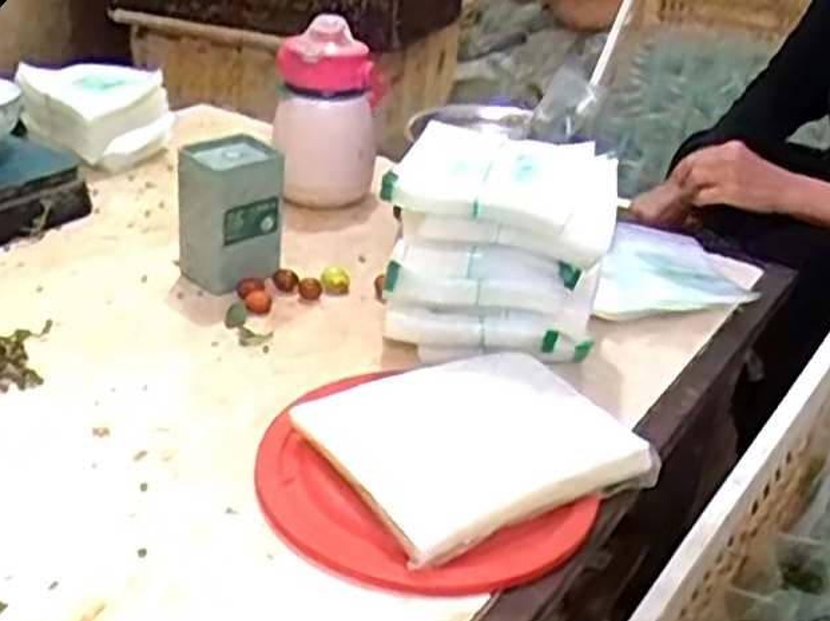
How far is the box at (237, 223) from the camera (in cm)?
86.8
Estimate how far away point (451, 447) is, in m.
0.67
